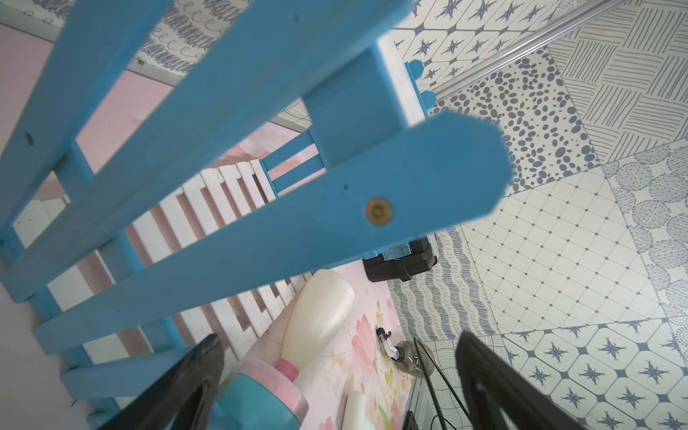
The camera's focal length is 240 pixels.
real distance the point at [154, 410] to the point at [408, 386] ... 78 cm
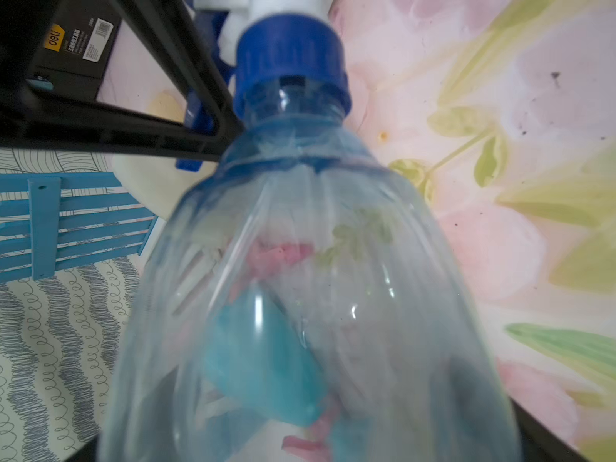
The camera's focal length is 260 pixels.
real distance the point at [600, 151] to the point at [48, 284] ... 72 cm
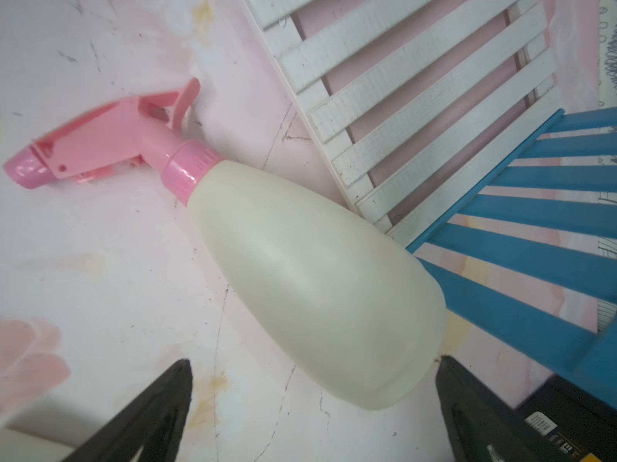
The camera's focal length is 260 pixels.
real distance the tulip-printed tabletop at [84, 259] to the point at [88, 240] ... 1 cm
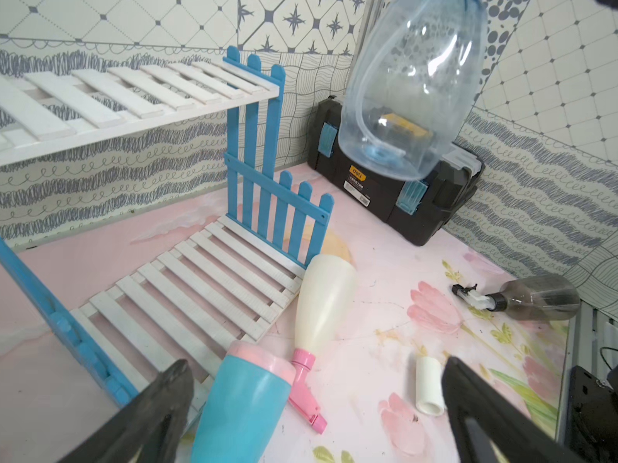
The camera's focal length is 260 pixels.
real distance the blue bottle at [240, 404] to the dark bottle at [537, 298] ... 52 cm
